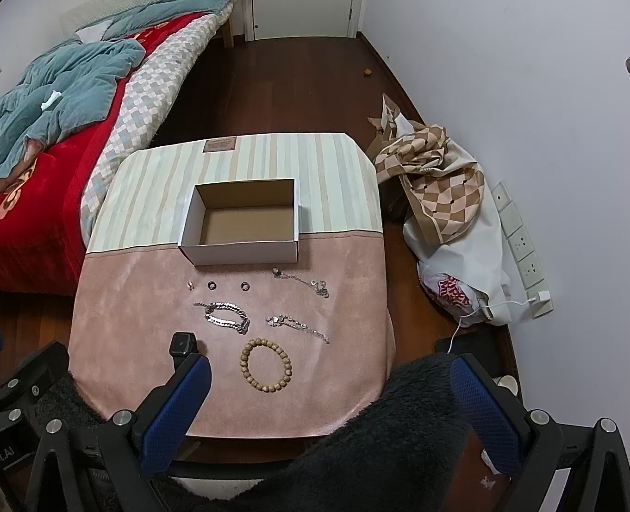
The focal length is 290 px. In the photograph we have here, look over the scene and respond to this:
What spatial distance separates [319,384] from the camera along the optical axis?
1.252 ft

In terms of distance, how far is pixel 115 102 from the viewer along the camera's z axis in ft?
2.100

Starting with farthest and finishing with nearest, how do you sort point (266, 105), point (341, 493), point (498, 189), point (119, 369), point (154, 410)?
point (266, 105) → point (498, 189) → point (119, 369) → point (341, 493) → point (154, 410)

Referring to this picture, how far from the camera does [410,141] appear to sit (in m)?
0.826

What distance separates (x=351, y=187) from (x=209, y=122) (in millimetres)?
1144

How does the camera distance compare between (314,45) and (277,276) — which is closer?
(277,276)

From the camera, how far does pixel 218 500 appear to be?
0.877ft

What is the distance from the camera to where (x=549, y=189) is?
1.870ft

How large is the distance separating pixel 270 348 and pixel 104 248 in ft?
1.322

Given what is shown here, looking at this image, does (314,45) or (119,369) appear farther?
(314,45)

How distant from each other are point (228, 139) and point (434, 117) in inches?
39.64

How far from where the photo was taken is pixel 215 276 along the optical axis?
453mm

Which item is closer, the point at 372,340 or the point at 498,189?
the point at 372,340

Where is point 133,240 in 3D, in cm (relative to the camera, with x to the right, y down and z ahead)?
(-35.7, -3.5, 47.8)

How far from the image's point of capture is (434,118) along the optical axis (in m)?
1.150

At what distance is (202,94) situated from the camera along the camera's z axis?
1453 mm

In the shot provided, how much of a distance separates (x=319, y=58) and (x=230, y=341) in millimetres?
2035

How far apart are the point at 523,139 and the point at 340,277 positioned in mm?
718

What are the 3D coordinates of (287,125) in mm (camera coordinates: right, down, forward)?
(-143, -644, 1306)

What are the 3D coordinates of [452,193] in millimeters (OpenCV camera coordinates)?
(440, -208, 829)

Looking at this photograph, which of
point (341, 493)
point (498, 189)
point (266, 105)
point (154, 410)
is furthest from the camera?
point (266, 105)

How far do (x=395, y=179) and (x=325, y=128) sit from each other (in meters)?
0.592

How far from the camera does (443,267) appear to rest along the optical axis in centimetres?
81.5
